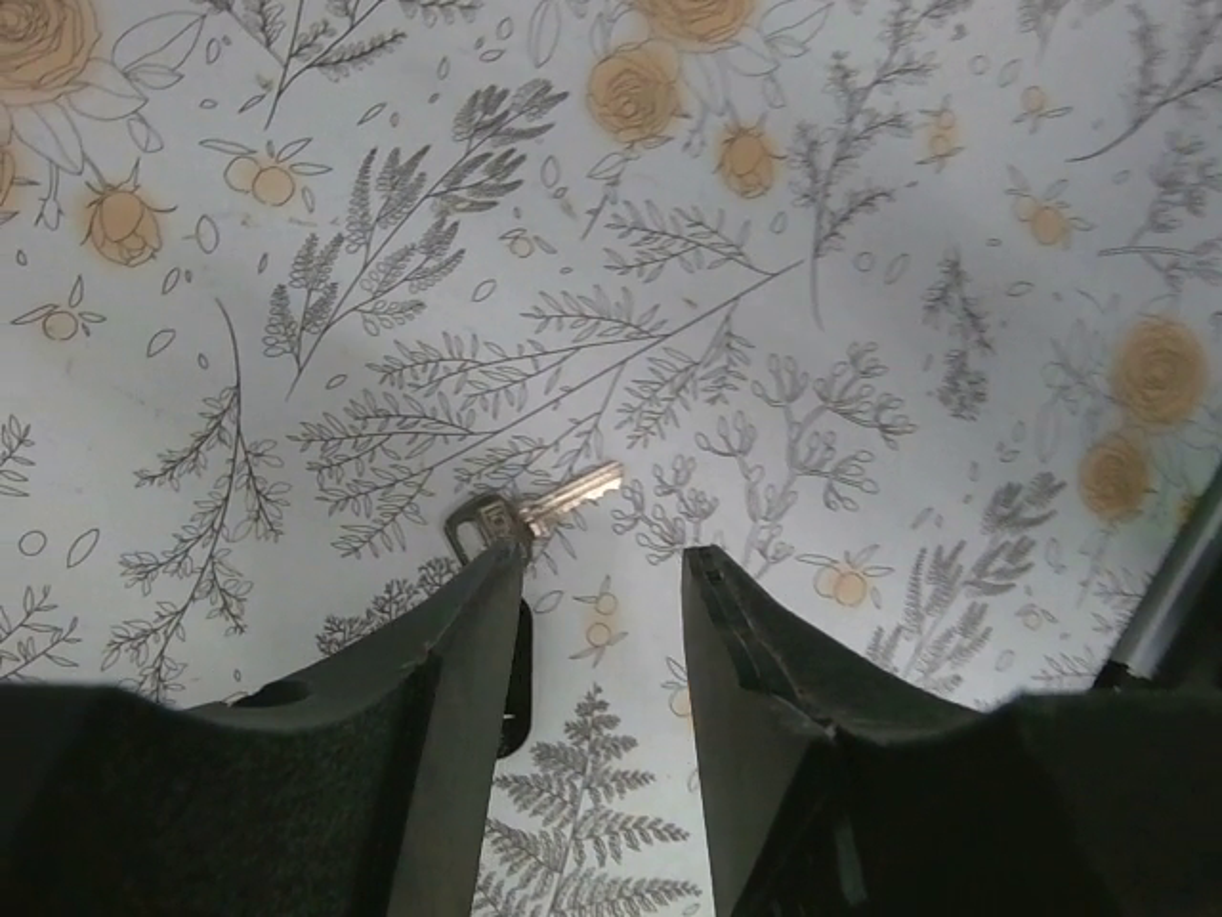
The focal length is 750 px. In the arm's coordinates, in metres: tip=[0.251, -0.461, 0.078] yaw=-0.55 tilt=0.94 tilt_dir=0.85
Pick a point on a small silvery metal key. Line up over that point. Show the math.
Small silvery metal key: pixel (485, 520)
Where the gripper would land: (549, 545)
Offset right in the picture ≈ -0.018 m
Offset up in the picture ≈ 0.008 m
Picture right, in the arm's axes = (cos(yaw), sin(yaw)) = (cos(-0.55), sin(-0.55)) = (0.853, -0.523)
Picture up, in the arm's axes = (-sin(yaw), cos(yaw)) = (0.523, 0.853)
Move = offset right × picture right + offset up × picture up = -0.018 × (0.853, -0.523) + 0.008 × (0.523, 0.853) = (-0.011, 0.016) m
Target = tip + move = (0.251, -0.461) + (-0.011, 0.016) = (0.240, -0.445) m
Length of the move = √((-0.011)² + 0.016²) = 0.019 m
Lined up before the move (within 0.02 m)? 0.019 < 0.02, so yes
